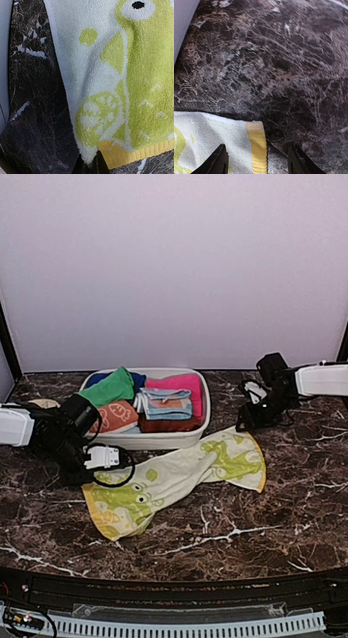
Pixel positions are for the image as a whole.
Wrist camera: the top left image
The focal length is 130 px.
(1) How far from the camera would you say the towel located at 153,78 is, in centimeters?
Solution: 8.4 cm
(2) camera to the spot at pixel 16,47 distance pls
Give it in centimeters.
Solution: 12.2 cm
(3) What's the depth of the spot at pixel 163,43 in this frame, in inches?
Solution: 3.0 in
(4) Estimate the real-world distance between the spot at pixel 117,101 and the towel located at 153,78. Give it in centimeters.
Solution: 3.0 cm
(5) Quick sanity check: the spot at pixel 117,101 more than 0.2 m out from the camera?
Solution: no
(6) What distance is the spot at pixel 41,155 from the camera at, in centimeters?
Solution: 15.7 cm
